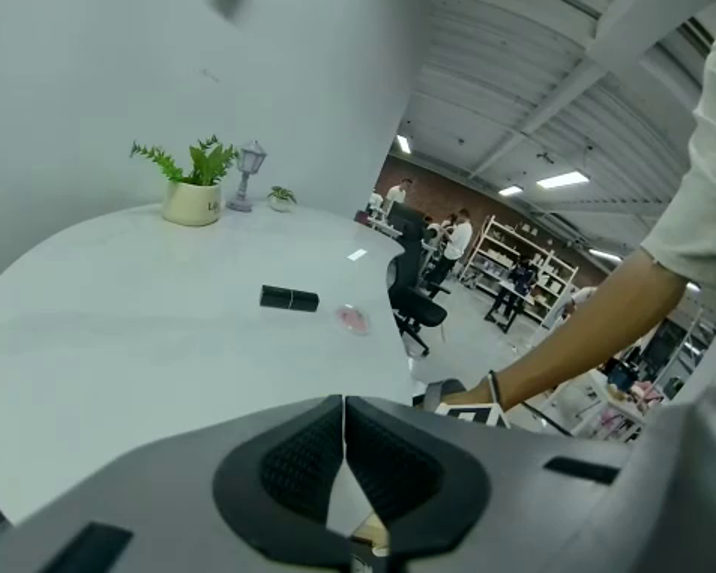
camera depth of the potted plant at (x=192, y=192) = 0.34 meters.
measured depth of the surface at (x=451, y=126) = 3.44 meters.
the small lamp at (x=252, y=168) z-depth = 0.53 meters.
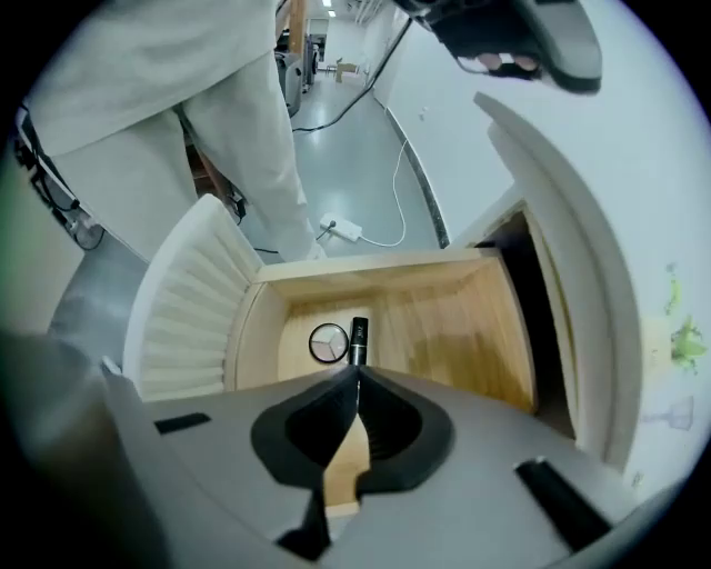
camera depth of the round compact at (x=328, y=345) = 0.21 meters.
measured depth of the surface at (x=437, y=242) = 1.03 meters.
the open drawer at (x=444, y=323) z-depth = 0.24 meters.
